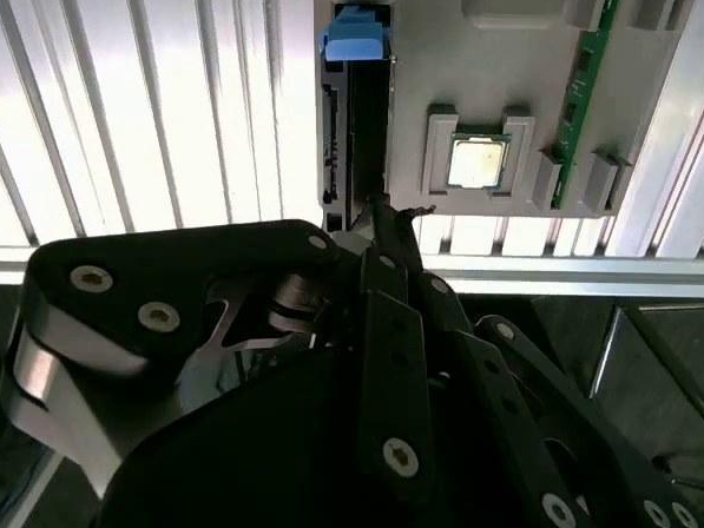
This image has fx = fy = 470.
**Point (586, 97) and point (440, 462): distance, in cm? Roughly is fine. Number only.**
26

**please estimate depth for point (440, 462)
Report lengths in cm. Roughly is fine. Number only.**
7

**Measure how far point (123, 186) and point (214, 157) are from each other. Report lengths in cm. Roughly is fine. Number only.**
7

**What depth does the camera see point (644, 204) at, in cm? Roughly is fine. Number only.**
33

